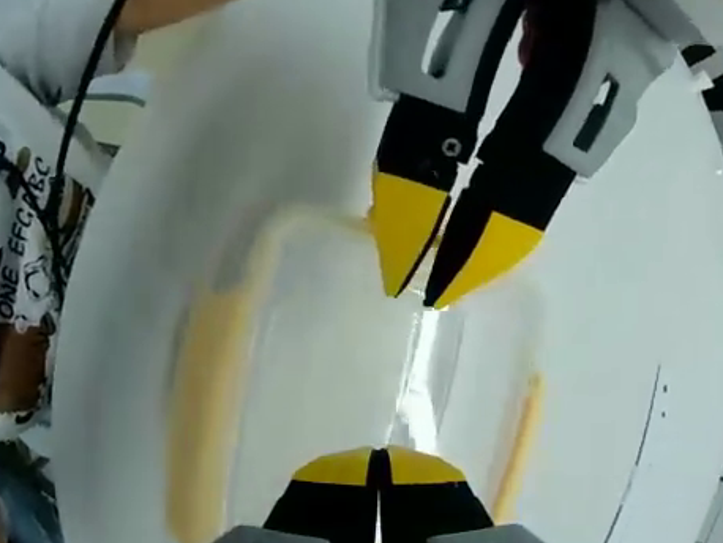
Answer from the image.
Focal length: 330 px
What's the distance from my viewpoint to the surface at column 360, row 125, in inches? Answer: Approximately 8.7 inches.
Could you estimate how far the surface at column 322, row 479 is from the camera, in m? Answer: 0.078 meters.
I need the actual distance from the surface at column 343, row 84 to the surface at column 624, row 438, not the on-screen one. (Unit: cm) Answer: I get 41.6 centimeters.
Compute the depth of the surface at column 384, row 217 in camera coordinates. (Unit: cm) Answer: About 9.9 centimeters.
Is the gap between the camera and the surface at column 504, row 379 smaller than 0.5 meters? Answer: yep
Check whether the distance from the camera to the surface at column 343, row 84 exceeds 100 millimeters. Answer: yep
